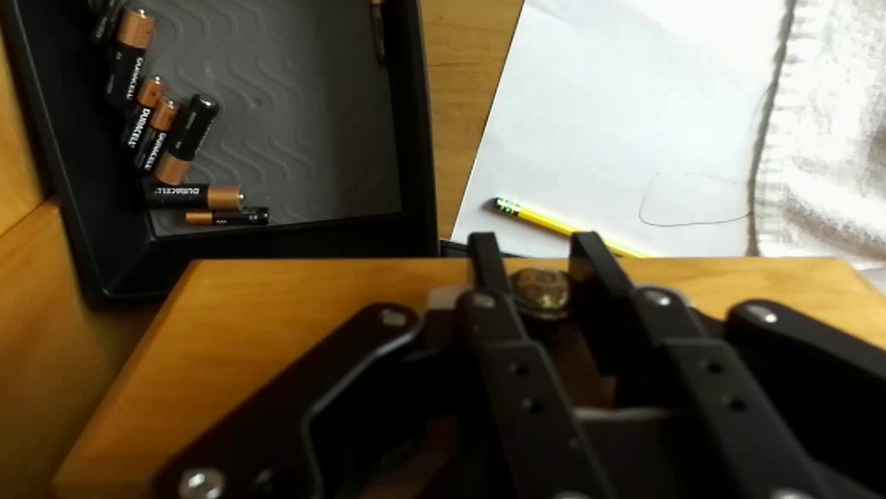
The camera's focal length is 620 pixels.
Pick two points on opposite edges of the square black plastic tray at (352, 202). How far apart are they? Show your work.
Physical span ≈ 16.9 cm
Edge pixels: (32, 120), (424, 77)
Apparent span = √((424 − 32)² + (120 − 77)²) = 394 px
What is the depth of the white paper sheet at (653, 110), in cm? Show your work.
Physical span ≈ 14.6 cm
Edge pixels: (505, 67), (756, 140)
Apparent span = √((756 − 505)² + (140 − 67)²) = 261 px
Depth = focal length × physical span ÷ apparent span = 620 × 14.6 ÷ 261 = 34.7 cm
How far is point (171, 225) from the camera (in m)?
0.334
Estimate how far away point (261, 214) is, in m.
0.329
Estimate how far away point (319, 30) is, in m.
0.304
